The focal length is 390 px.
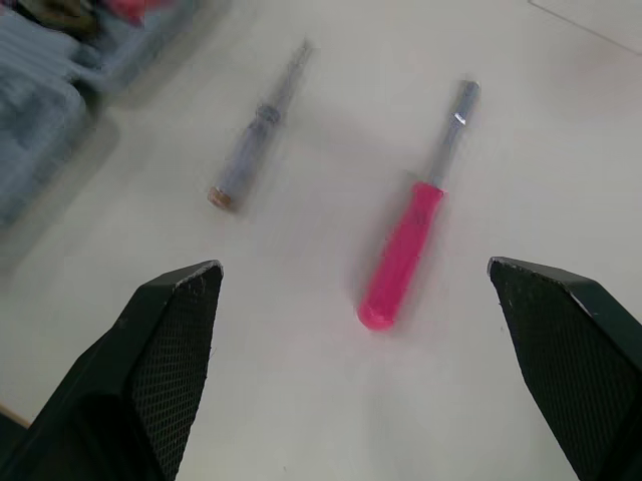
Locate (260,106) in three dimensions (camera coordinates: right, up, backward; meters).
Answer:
(-0.036, 0.081, -0.235)

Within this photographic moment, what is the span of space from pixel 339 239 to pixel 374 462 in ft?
0.364

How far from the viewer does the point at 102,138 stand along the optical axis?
218 mm

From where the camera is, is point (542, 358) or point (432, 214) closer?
point (542, 358)

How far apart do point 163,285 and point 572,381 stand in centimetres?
7.7

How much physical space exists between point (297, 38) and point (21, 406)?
0.832 feet

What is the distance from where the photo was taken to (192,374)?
0.079m

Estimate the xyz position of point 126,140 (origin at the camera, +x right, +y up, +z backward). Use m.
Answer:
(-0.110, 0.057, -0.220)

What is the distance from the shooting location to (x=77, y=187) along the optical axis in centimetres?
20.9

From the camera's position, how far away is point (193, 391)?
0.259ft

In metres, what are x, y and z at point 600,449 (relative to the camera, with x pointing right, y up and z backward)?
(0.045, -0.034, -0.062)

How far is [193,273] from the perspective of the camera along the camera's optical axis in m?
0.086

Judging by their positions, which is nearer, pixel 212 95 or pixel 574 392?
pixel 574 392

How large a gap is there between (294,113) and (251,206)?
0.065 m

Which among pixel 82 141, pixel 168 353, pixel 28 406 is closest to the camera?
pixel 168 353

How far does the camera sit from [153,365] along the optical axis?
63 mm

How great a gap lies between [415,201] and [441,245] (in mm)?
29

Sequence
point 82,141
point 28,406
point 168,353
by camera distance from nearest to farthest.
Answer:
point 168,353
point 28,406
point 82,141

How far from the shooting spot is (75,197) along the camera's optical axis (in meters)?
0.207

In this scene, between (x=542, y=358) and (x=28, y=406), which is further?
(x=28, y=406)

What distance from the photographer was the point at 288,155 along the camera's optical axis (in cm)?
22.8

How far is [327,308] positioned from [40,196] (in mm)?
160

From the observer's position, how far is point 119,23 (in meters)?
0.235
